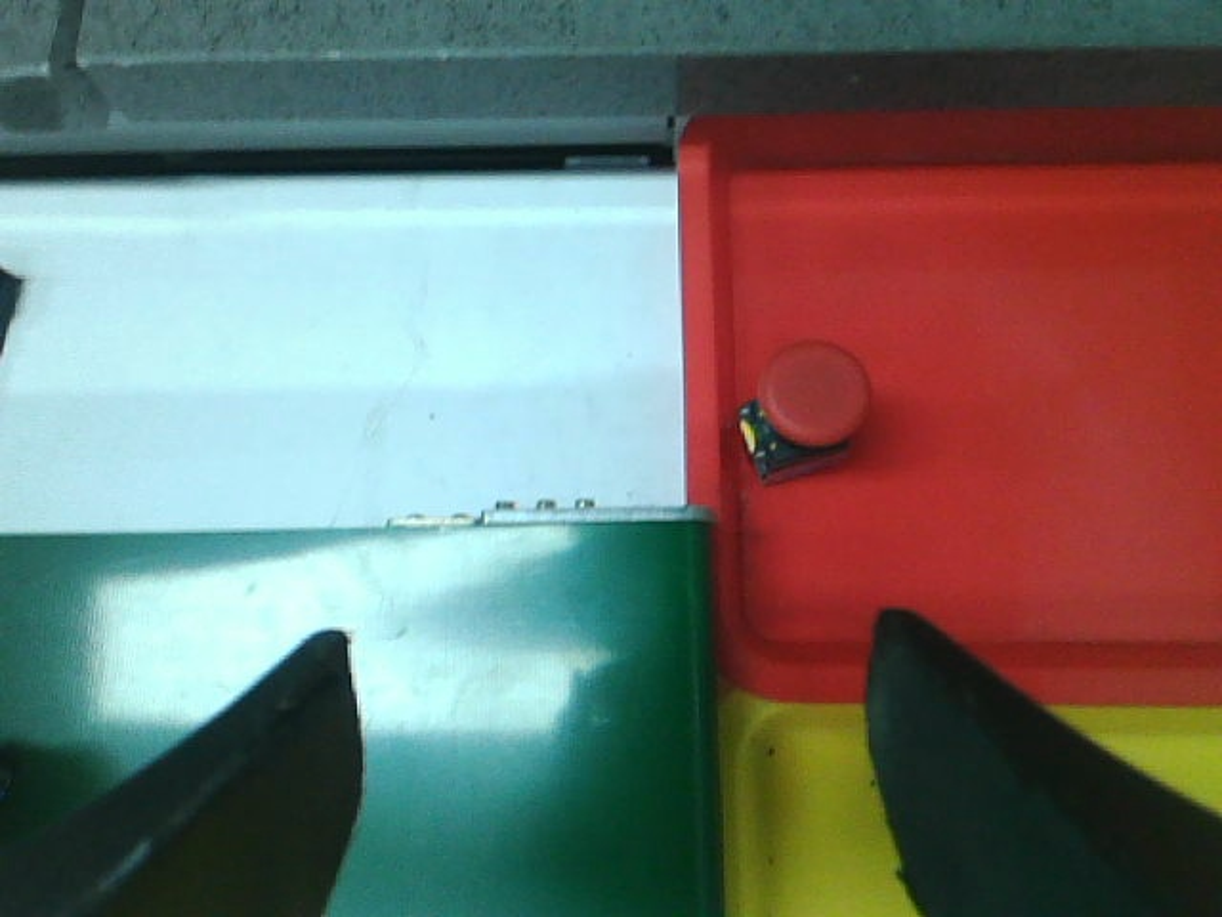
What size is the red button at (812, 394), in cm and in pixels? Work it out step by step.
Actual size: about 3.7 cm
Endpoints: (758, 394), (869, 394)
Size in the image = 869 - 758 = 111 px
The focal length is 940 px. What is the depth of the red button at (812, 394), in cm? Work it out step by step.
Depth = focal length * actual size / size in the image = 940 * 3.7 / 111 = 31.3 cm
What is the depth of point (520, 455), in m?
0.395
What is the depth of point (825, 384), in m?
0.318
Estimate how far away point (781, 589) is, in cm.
37.2
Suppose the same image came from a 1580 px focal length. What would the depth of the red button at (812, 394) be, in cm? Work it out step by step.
Depth = focal length * actual size / size in the image = 1580 * 3.7 / 111 = 52.7 cm
